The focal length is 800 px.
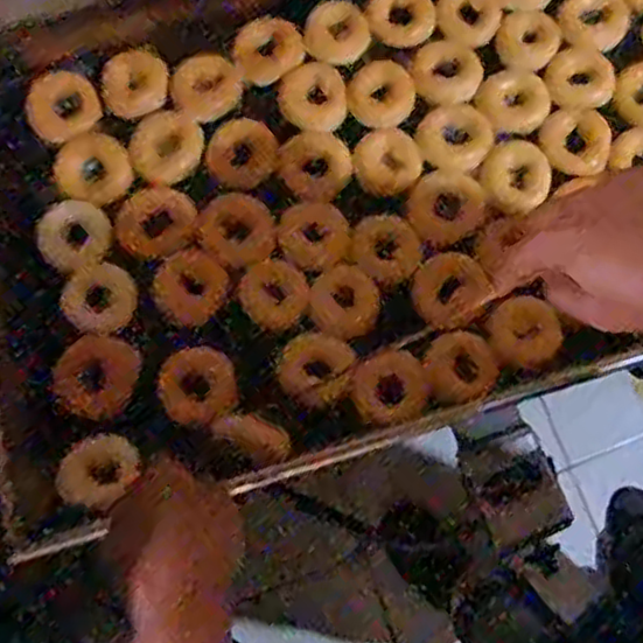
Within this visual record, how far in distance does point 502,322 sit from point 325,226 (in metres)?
0.198

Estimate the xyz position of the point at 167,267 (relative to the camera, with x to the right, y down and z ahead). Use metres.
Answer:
(-0.149, -0.054, 0.804)

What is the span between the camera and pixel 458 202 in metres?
0.783

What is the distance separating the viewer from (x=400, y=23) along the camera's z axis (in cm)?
82.9

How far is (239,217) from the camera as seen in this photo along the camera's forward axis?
80.9 cm

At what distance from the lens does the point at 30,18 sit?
2.597ft

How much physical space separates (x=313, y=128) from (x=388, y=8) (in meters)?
0.163

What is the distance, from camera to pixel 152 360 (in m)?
0.775

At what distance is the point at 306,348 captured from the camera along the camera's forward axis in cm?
77.2

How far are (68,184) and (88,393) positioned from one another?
8.32 inches

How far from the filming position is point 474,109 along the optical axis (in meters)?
0.803

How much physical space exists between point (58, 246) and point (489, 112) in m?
0.446

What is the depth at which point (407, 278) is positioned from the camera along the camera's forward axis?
2.539 feet

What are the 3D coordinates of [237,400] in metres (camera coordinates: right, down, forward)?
(-0.075, 0.071, 0.760)

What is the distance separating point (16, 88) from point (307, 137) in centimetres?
28.7

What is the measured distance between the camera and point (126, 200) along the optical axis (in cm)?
82.0

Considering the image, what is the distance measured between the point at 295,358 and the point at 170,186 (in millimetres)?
221

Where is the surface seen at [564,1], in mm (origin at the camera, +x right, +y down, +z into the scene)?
(263, -347, 822)
